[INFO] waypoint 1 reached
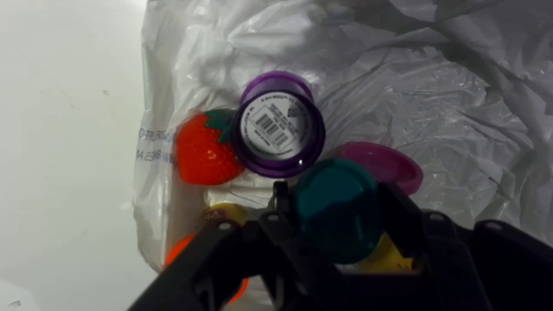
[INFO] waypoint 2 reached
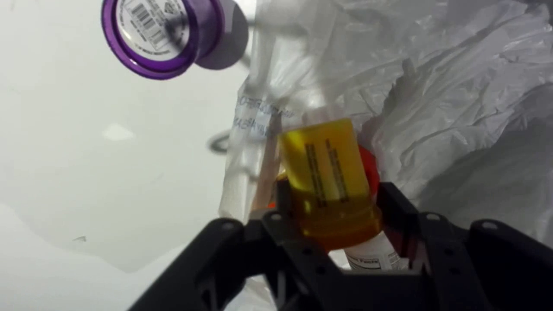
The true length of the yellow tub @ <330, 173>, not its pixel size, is 6.0 cm.
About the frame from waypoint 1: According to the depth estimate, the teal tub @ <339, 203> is 15.3 cm from the camera.
